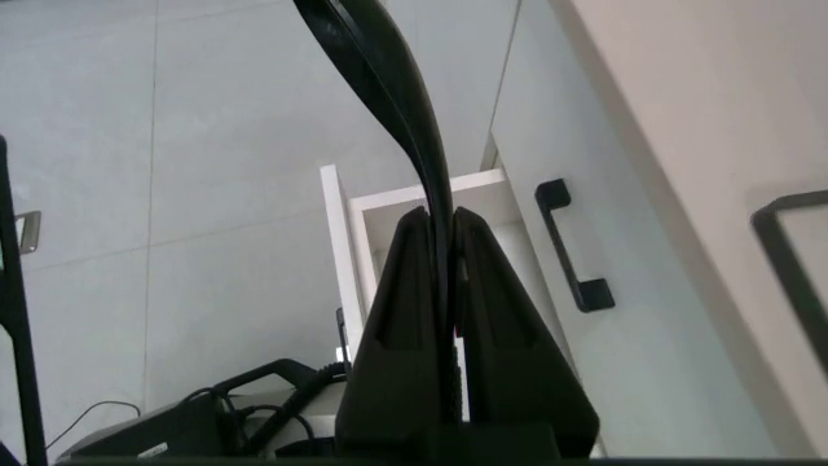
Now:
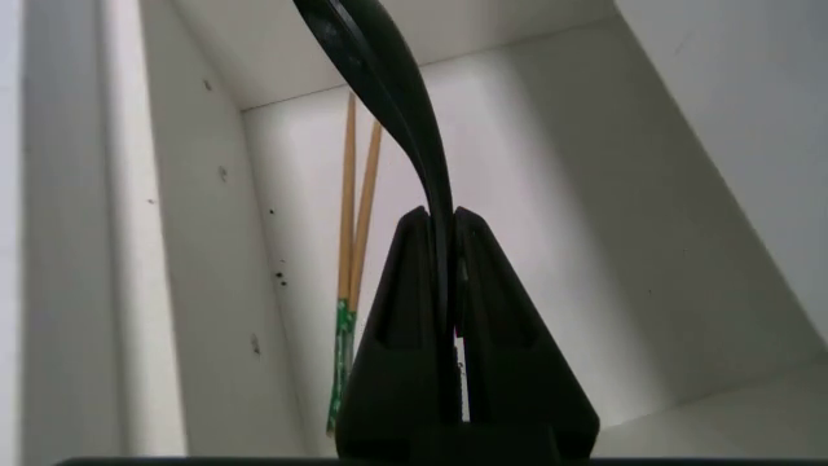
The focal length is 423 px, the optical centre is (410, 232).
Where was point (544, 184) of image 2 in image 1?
[539, 305]
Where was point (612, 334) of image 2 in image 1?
hidden
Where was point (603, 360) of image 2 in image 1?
hidden
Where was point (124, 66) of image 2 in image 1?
[368, 267]
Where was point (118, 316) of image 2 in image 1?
hidden
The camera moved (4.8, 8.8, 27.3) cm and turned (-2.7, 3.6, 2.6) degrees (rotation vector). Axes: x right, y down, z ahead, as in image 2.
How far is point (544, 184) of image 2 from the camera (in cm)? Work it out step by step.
Match in image 1: (539, 305)
Lens distortion: small
Corrected for the turn = (539, 305) rotated by (2.7, -3.6, -2.6) degrees = (512, 278)
Disparity in y = 278 - 184 = 94 px
Pixels from centre = 278 - 232 = 46 px
Depth = (focal length × move down - pixels from centre × move ahead) / disparity = (423 × 8.8 - 46 × 27.3) / 94 = (3722.4 - 1255.8) / 94 = 2466.6 / 94 = 26.2 cm
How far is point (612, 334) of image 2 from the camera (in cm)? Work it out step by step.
Match in image 1: hidden, so can't triangulate
Depth by eye ≈ 22.8 cm
